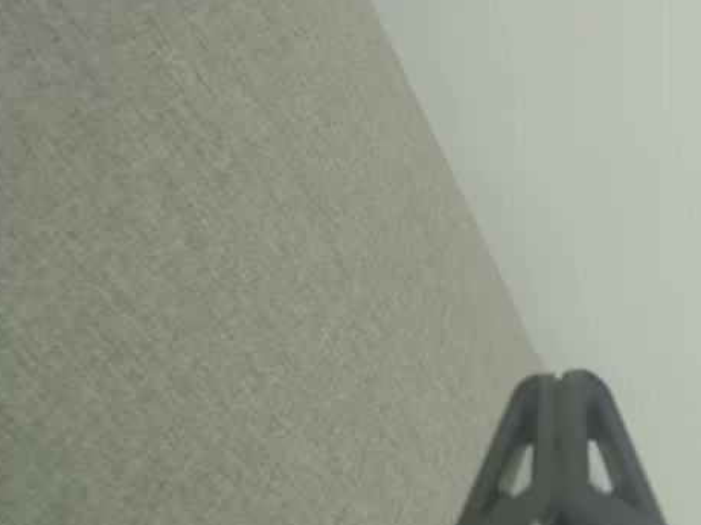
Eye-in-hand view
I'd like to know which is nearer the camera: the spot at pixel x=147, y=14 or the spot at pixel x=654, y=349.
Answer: the spot at pixel x=147, y=14
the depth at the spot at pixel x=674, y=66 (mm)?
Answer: 530 millimeters
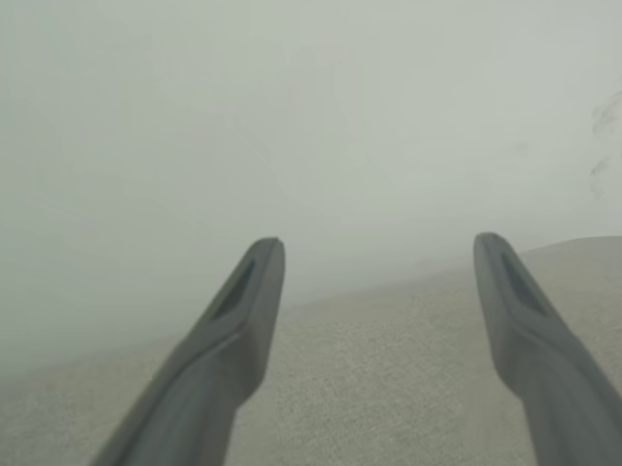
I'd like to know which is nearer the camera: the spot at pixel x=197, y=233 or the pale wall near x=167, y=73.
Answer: the pale wall near x=167, y=73
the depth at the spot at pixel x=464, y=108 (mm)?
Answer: 552 millimeters
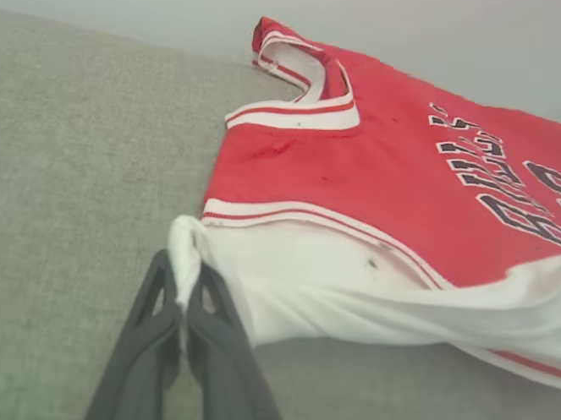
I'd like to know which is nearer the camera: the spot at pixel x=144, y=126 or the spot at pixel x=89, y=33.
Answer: the spot at pixel x=144, y=126
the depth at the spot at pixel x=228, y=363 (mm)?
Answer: 69 millimeters
